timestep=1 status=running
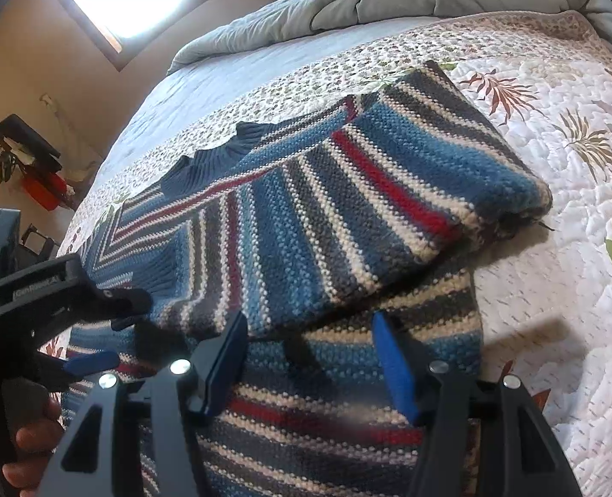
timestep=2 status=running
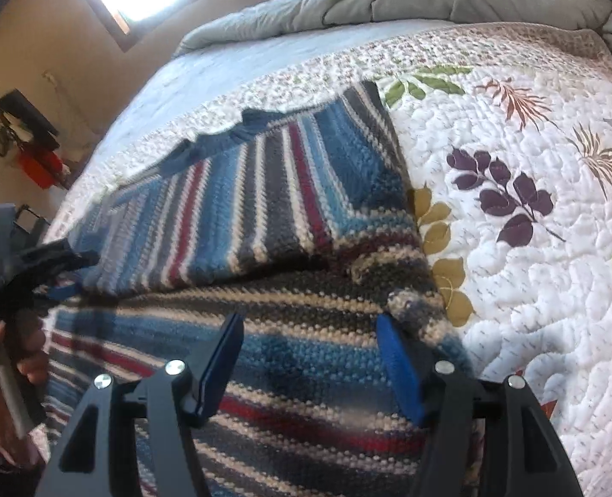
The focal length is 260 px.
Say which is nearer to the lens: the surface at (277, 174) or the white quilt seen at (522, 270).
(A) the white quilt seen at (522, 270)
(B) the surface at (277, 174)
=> A
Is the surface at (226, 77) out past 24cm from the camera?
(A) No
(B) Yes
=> B
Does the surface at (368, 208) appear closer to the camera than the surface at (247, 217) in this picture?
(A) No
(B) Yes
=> B
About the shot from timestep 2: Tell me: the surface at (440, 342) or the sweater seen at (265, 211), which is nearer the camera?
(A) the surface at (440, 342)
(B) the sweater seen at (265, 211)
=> A
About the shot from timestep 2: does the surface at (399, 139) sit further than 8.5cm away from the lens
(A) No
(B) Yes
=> B
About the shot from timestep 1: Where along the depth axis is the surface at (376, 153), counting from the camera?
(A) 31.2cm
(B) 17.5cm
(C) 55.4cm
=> B
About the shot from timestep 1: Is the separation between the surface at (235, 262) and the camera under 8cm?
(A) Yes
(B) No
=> B
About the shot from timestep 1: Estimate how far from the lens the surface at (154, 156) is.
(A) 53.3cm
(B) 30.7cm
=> A
